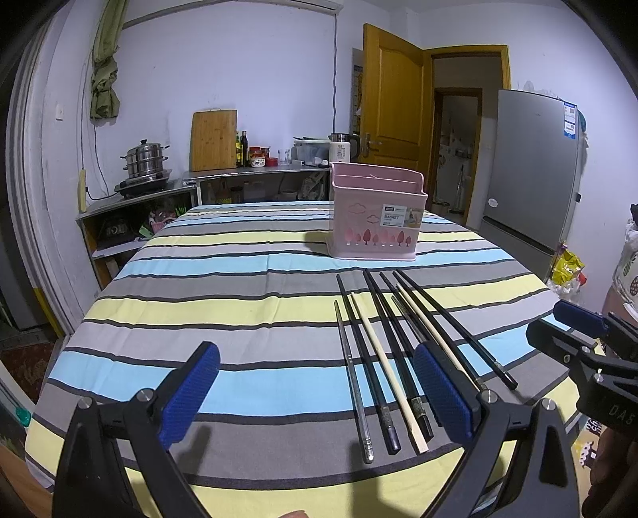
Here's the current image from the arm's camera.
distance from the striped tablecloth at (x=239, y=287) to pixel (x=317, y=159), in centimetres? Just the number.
153.7
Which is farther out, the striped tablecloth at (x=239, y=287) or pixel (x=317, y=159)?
pixel (x=317, y=159)
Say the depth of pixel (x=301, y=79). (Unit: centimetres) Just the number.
142.8
